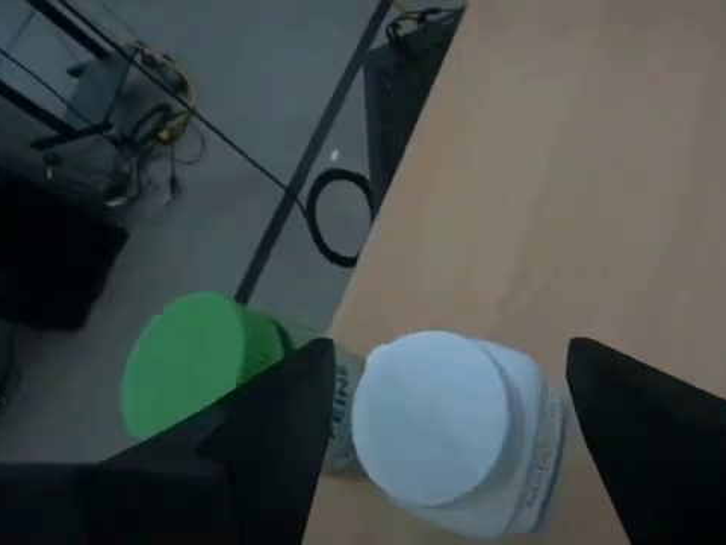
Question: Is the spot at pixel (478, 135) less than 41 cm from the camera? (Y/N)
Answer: Y

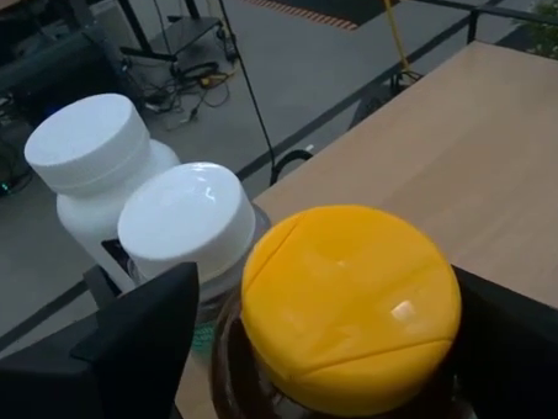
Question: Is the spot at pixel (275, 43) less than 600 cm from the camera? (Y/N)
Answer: Y

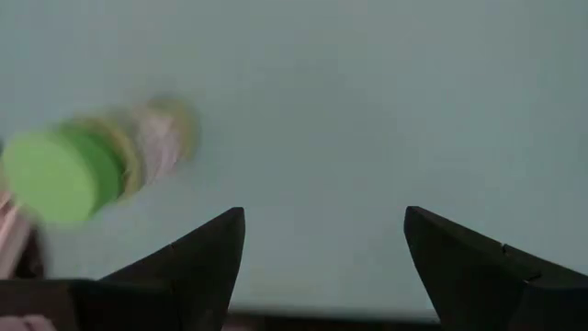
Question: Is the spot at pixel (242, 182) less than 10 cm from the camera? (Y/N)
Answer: N

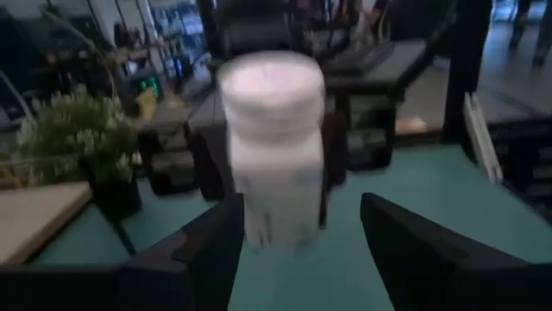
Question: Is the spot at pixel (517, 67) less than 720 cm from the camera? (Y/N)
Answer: Y

